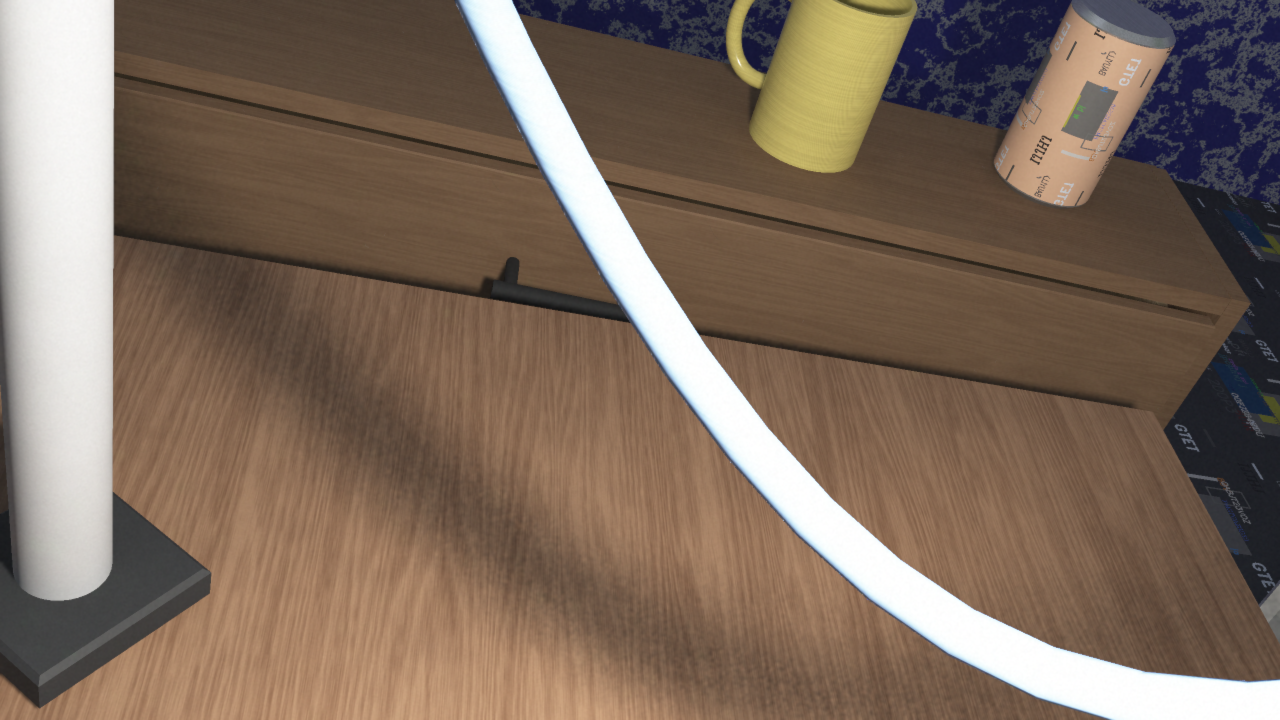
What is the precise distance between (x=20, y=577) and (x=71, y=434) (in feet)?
0.230

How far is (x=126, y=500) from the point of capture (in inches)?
18.35

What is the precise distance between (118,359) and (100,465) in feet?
0.483

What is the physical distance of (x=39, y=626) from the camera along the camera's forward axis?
0.401 metres

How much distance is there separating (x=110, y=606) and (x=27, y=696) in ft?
0.115

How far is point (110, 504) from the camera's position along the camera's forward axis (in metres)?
0.403

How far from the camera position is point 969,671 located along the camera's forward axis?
507 mm

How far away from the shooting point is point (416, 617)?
1.506 ft

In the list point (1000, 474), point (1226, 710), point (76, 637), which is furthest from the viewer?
point (1000, 474)

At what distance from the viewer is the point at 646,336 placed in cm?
23.2

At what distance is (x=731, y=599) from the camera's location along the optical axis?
0.505m

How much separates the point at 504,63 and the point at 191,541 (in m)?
0.296

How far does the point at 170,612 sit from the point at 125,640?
18mm

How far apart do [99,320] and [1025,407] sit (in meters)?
0.464

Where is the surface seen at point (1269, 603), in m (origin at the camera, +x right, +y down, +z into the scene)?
(0.460, 0.178, 0.939)

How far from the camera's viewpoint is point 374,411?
0.534 meters

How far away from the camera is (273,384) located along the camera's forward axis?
531 millimetres

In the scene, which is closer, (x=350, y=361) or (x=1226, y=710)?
(x=1226, y=710)

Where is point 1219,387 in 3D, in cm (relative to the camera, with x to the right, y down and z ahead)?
(92.9, 4.4, 205.7)

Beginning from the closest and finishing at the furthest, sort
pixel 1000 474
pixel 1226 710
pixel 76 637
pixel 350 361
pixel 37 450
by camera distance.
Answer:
pixel 1226 710 → pixel 37 450 → pixel 76 637 → pixel 350 361 → pixel 1000 474

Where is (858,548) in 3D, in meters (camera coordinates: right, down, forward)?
(0.039, 0.033, 0.227)

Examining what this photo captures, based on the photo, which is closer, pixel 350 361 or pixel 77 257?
pixel 77 257
